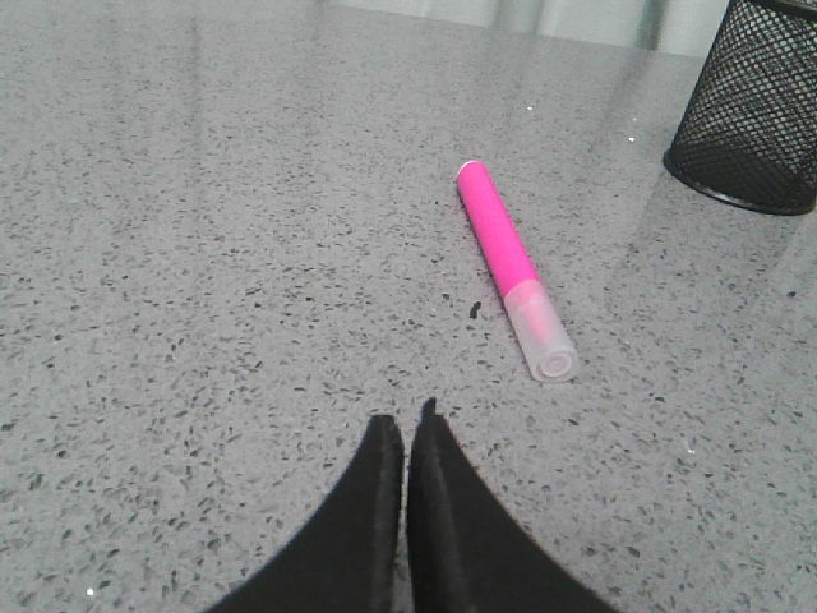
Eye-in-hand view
Question: Would the bin at (x=753, y=107) have to move leftward in the picture to reach its centre?
Answer: yes

Question: To look directly at the bin at (x=753, y=107), should a person sharing the camera's viewpoint turn right or left?
Answer: right

